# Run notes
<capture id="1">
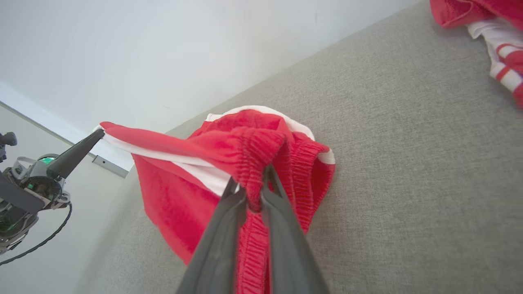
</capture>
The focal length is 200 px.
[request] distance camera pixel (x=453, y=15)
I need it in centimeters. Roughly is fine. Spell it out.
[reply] Fifteen centimetres
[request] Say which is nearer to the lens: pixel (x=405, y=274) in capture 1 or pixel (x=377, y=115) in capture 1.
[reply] Pixel (x=405, y=274) in capture 1
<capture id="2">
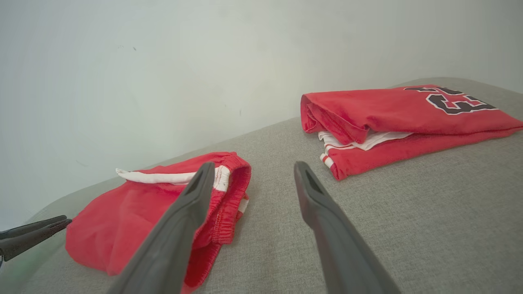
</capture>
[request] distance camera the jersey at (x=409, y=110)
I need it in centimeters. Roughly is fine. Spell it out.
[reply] Twenty-two centimetres
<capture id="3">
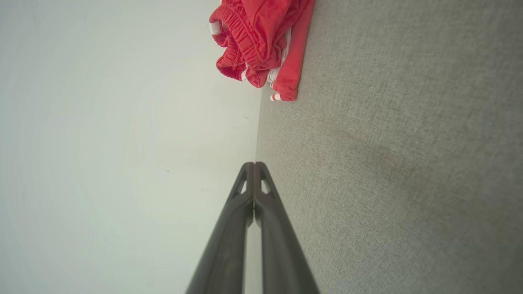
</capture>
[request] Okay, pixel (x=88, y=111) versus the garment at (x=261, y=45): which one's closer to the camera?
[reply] The garment at (x=261, y=45)
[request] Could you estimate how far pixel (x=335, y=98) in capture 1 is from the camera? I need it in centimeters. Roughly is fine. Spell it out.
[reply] Nineteen centimetres
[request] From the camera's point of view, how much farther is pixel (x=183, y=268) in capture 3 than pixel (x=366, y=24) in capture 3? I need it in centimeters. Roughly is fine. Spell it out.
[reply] Seventy-one centimetres
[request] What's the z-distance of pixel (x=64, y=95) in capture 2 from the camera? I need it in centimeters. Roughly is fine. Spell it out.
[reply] Fifty-one centimetres
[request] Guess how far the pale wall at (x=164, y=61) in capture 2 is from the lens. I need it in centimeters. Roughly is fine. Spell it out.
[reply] Forty-seven centimetres
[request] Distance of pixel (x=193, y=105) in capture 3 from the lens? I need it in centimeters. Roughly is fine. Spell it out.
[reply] Fifty-three centimetres
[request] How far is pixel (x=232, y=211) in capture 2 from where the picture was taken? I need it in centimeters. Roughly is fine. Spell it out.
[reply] Nineteen centimetres
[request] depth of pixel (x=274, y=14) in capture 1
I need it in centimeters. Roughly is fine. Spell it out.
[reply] Forty centimetres
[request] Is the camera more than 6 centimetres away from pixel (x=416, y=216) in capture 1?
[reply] Yep
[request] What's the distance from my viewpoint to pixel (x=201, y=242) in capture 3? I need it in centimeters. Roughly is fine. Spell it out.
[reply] Seventy-eight centimetres
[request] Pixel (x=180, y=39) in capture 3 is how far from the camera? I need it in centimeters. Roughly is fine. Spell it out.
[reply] Forty-five centimetres
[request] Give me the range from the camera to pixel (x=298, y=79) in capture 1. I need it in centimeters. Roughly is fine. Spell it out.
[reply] Twenty-five centimetres
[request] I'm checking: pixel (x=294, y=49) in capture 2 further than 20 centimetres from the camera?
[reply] Yep
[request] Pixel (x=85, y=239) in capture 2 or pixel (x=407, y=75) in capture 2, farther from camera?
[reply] Pixel (x=407, y=75) in capture 2
